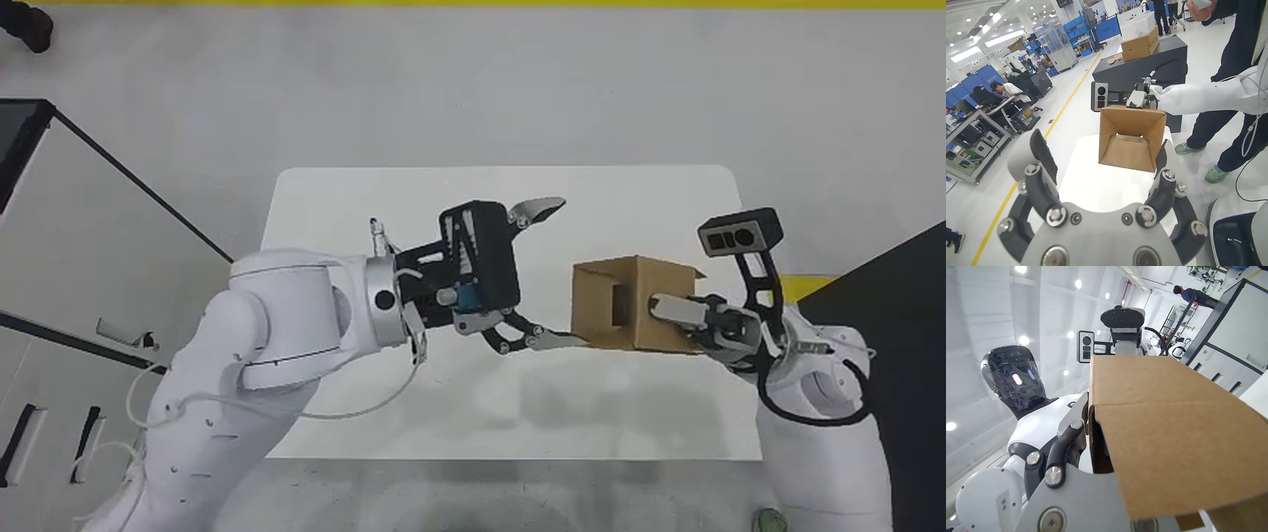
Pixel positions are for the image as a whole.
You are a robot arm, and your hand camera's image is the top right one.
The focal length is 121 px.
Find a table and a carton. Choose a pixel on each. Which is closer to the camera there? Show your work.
Table: pixel (1077, 161), depth ≈ 73.7 cm
Carton: pixel (1130, 141), depth ≈ 17.8 cm
Comparison: 17.8 < 73.7
Closer to the camera: carton
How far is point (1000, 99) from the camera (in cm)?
255.3
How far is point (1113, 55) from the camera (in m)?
1.17
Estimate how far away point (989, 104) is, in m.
2.38
